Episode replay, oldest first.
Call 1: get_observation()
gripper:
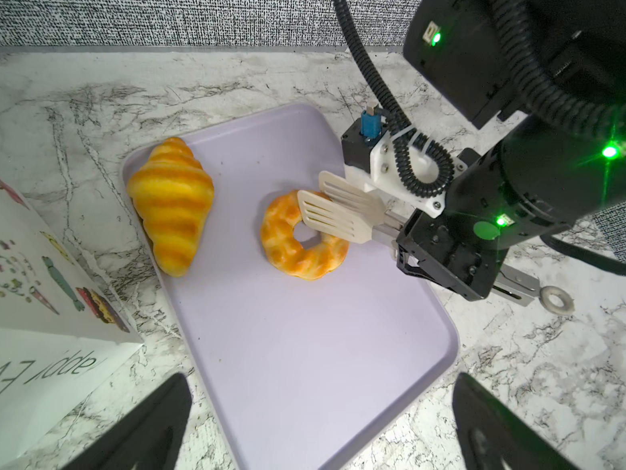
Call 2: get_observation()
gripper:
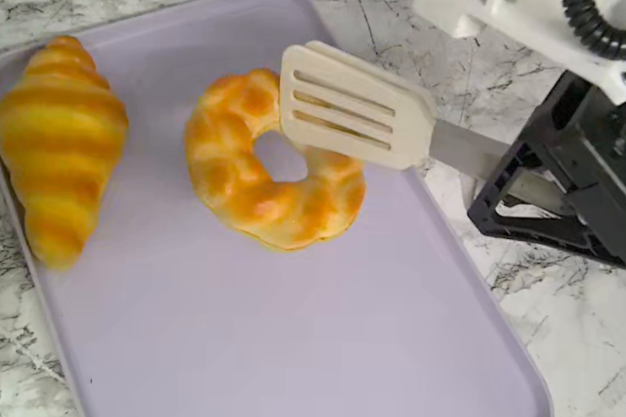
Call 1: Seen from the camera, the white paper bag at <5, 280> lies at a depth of 130 millimetres.
